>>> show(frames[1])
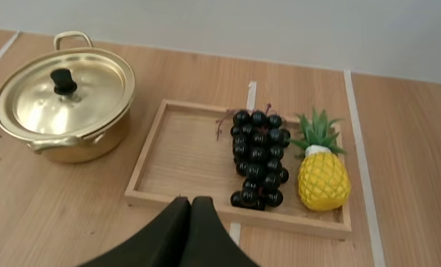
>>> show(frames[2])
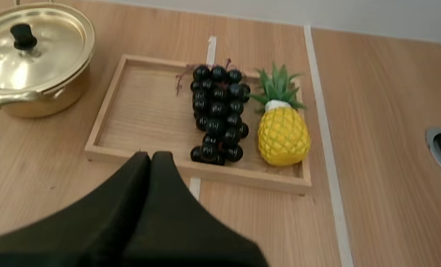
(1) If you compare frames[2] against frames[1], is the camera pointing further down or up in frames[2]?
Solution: down
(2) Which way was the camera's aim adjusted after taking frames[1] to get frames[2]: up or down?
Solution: down
